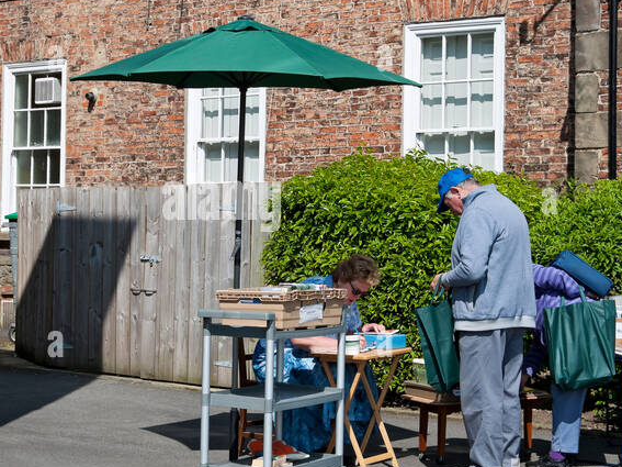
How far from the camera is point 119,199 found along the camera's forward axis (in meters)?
14.3

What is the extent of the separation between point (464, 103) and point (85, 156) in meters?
5.62

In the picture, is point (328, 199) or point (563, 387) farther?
point (328, 199)

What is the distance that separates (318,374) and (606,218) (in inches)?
146

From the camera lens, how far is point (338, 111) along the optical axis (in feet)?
50.5

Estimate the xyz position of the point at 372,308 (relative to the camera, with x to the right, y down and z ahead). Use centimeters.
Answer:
(55, 67, 1227)

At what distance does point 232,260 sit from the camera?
43.6 feet

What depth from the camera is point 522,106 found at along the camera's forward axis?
551 inches

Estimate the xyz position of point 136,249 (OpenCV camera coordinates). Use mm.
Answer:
(-1812, 171, 14122)

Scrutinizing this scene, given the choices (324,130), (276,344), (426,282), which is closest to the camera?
(276,344)

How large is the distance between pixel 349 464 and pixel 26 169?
1013 cm

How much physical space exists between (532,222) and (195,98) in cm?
568

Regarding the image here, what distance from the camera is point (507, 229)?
904 centimetres

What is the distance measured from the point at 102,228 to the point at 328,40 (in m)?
3.35

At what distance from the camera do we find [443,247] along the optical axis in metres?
11.9

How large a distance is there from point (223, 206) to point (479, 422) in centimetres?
523

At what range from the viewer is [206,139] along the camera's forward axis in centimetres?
1664

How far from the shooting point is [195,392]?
43.5 feet

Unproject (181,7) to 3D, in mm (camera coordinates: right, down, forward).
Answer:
(-1586, -2767, 16709)

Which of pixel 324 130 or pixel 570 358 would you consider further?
pixel 324 130

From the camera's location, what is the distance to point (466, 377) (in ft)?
29.9

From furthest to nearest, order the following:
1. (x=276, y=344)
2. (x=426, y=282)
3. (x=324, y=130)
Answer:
(x=324, y=130) > (x=426, y=282) > (x=276, y=344)
